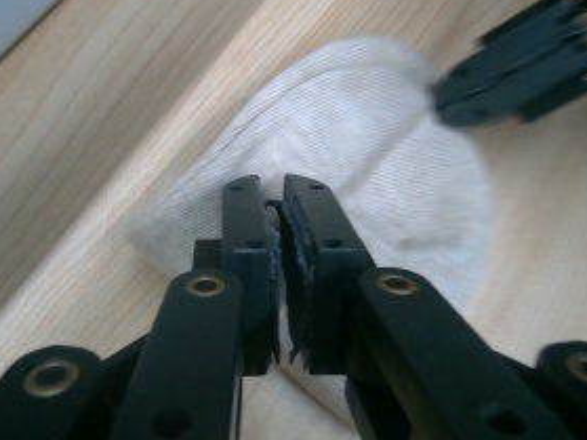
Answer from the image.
(1) Looking at this photo, what's the depth of the point at <558, 291>? (in centimeters) Round it. Just the number.
Solution: 16
(2) Which of the point at <156, 17> and the point at <428, 308> is at the greater distance from the camera?
Solution: point at <156, 17>
(3) Length of the straight line joining the point at <316, 215> and the point at <314, 140>? (in centimeters) Round it. Just the number.
Solution: 4
